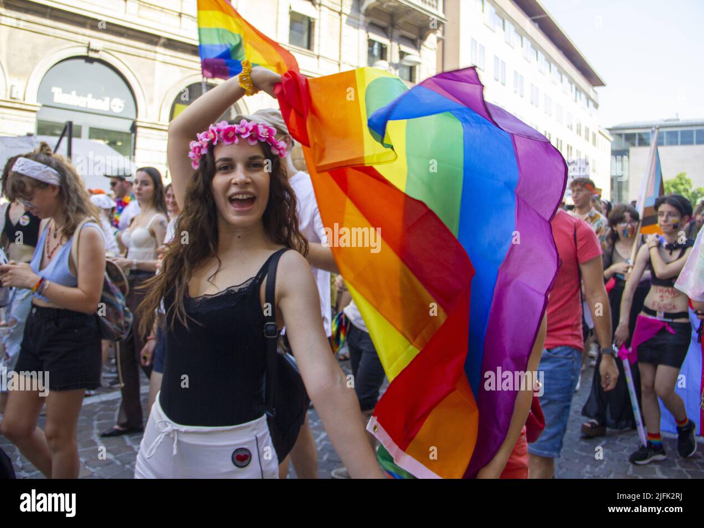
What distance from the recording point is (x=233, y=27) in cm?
328

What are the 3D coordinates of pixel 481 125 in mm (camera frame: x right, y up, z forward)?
(428, 458, 1804)

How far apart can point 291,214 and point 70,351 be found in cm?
174

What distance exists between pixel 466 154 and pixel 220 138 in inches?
33.5

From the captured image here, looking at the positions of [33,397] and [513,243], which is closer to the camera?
[513,243]

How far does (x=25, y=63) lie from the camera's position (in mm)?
13370

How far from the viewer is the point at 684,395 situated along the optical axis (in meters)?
4.87

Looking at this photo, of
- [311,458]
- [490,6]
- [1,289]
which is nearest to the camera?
[311,458]

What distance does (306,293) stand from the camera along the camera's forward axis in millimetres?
1747

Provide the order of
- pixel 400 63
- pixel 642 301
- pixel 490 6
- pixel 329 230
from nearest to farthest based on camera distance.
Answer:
pixel 329 230
pixel 642 301
pixel 400 63
pixel 490 6

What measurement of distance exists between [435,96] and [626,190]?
71.2m

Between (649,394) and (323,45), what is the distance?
18740 mm

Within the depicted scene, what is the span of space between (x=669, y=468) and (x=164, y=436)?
415 centimetres

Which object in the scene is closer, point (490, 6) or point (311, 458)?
point (311, 458)

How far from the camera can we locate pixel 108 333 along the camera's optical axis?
10.6ft

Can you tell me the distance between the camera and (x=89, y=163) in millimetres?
10289

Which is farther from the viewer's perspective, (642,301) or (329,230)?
(642,301)

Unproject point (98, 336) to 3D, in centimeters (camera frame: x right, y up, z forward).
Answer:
(-149, -42, 321)

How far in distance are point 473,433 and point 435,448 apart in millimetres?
129

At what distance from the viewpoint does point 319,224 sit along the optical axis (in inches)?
129

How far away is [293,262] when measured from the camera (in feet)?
5.93

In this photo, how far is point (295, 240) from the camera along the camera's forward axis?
2.15m

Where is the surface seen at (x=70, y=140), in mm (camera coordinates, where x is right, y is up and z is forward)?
(-3958, 1738, 7701)
